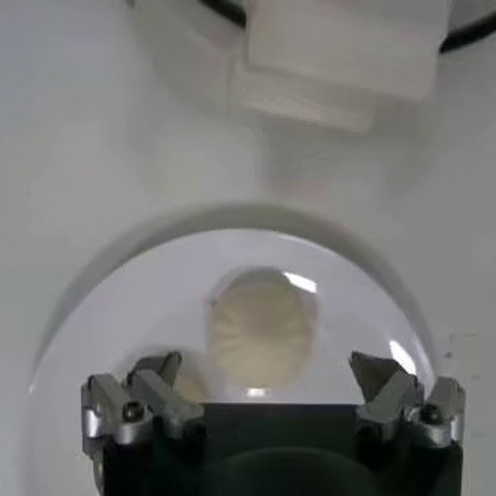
| required jaw opening for the bun | 8.2 centimetres |
| the bun depth estimate | 33.5 centimetres |
